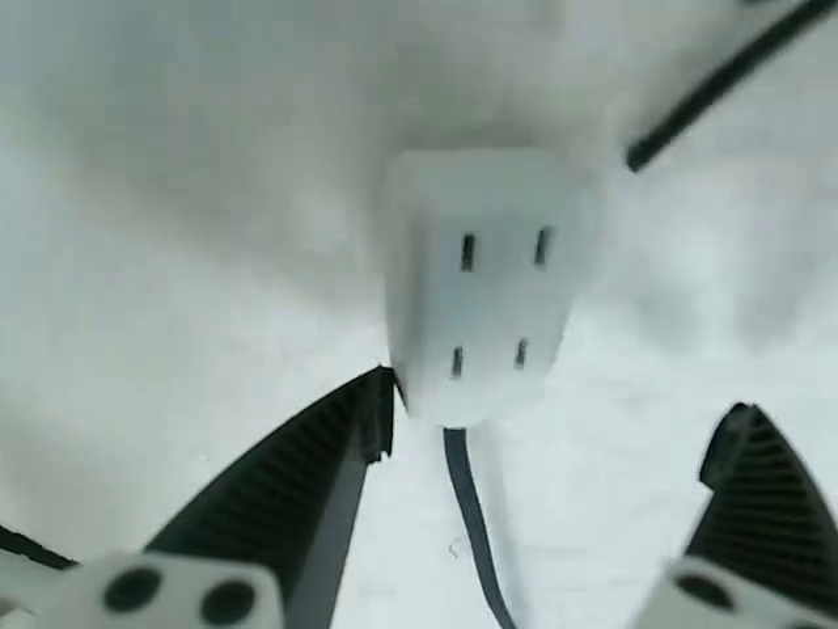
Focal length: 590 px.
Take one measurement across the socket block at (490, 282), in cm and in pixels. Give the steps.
Physical size ≈ 5.4 cm
Edges: (484, 418), (496, 150)
Size in the image = √((496 - 484)² + (418 - 150)²) = 268 px
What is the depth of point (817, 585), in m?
0.08
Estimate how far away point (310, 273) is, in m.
0.13
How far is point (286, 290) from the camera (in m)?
0.13
